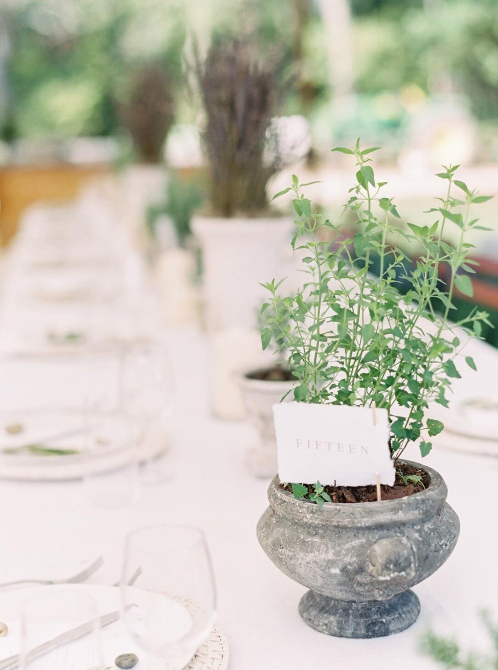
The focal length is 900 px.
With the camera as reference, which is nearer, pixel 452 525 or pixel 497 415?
pixel 452 525

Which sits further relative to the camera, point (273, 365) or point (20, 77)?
point (20, 77)

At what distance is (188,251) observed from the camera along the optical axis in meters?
2.88

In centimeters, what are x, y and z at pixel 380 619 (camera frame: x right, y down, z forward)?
(12, 26, 83)

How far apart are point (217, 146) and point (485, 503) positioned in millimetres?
1112

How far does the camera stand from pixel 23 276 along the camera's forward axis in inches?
133

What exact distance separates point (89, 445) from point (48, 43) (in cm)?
2257

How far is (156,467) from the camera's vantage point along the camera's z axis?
1.35 meters

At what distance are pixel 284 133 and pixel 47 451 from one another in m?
0.99

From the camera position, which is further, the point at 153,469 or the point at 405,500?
the point at 153,469

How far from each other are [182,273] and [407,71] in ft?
72.6

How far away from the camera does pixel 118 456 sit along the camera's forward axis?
131 cm

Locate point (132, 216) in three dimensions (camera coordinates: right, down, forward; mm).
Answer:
(-623, -636, 4844)

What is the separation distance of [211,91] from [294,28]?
12.8 feet

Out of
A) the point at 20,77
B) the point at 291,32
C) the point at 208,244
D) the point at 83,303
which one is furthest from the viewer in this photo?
the point at 20,77

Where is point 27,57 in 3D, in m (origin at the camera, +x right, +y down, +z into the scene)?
(-5.56, -6.94, 22.73)

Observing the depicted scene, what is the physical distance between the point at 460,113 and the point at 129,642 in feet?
59.5

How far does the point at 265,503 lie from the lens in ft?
3.94

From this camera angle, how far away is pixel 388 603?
0.84 m

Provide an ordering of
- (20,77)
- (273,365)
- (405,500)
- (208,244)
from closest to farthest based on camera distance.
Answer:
(405,500), (273,365), (208,244), (20,77)

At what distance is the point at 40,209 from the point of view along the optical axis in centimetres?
676

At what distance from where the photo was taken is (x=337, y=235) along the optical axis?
0.88 meters

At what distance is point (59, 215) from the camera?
5806mm
